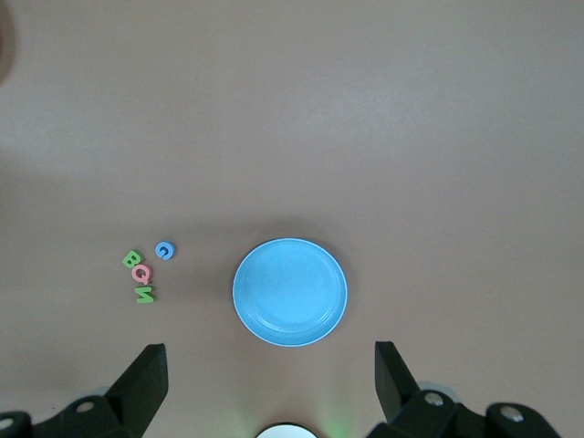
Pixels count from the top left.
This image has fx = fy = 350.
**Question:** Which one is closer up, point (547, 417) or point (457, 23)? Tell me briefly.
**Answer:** Measured from the camera, the closer of point (547, 417) and point (457, 23) is point (457, 23).

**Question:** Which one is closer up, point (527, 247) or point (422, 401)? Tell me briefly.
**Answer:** Measured from the camera, the closer of point (527, 247) and point (422, 401) is point (422, 401).

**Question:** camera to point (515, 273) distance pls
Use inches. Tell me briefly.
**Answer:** Point (515, 273) lies at roughly 24.0 inches from the camera.

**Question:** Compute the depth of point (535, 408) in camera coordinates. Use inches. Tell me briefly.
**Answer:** Along the camera's viewing axis, point (535, 408) is 25.6 inches out.

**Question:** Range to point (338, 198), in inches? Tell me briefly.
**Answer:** From the lens, point (338, 198) is about 23.7 inches away.

